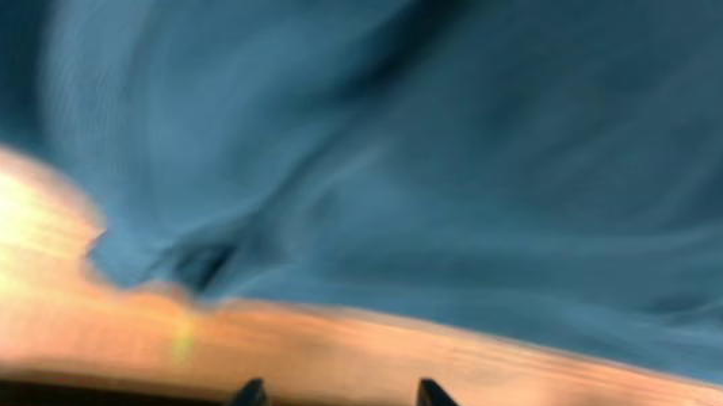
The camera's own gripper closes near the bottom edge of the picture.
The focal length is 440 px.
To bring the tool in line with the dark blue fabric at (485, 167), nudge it right.
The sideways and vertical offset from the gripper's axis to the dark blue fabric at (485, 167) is 0.054 meters right and 0.025 meters up.
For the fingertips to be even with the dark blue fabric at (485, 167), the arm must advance 0.095 meters.
